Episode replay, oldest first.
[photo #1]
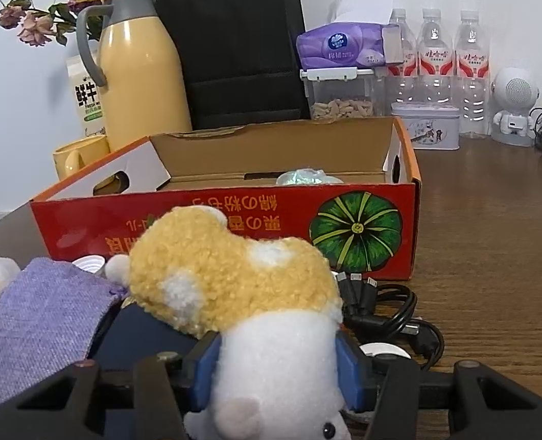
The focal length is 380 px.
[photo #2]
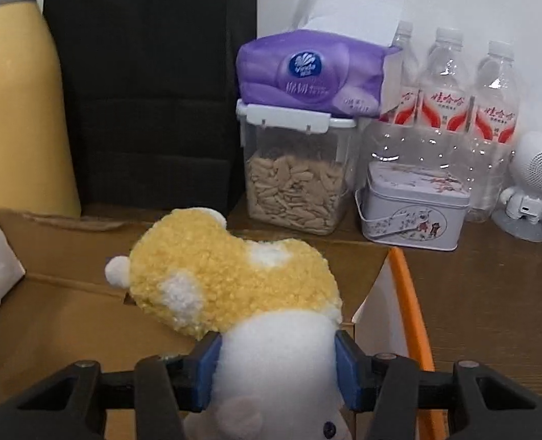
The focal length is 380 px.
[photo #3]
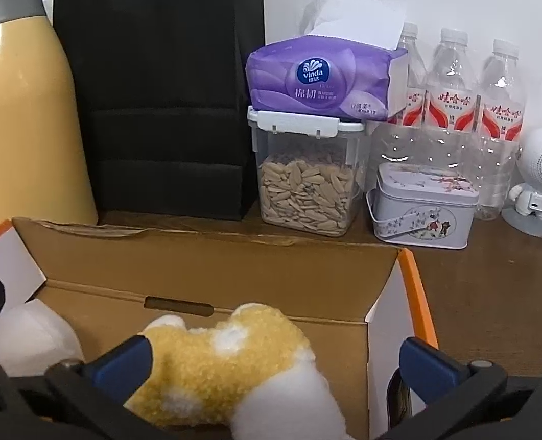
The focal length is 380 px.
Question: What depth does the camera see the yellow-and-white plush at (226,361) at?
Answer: 177 millimetres

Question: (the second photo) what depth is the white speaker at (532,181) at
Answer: 384 millimetres

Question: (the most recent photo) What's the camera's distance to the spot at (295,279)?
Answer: 261 millimetres

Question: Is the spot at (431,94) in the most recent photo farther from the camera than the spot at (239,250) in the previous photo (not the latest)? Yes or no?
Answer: yes

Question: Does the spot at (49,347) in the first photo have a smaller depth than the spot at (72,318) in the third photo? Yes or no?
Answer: yes

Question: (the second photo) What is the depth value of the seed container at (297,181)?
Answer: 363 millimetres

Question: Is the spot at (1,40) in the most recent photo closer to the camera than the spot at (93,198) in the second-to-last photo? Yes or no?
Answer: yes

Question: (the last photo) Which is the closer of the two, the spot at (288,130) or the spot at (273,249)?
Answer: the spot at (273,249)

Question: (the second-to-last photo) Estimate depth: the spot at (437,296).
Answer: 303 millimetres

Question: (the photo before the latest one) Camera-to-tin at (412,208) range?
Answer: 353 millimetres

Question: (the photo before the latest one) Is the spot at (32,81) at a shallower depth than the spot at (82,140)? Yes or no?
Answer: yes

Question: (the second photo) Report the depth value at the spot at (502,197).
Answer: 431 millimetres

